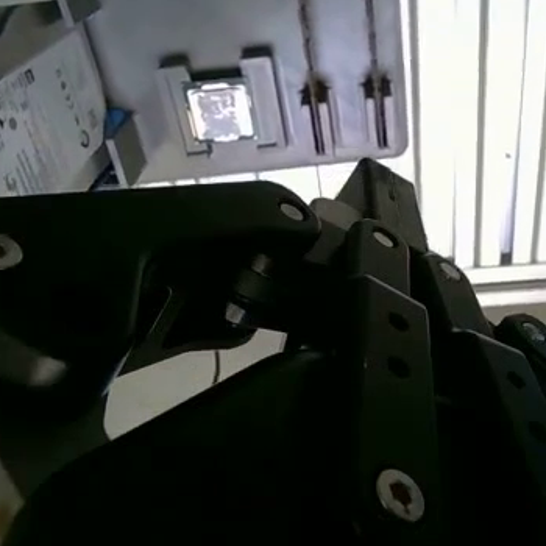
Q: the processor chip how wide
(in meters)
A: approx. 0.035 meters
Q: Need depth of the processor chip from the camera. (in meters)
A: approx. 0.349 meters
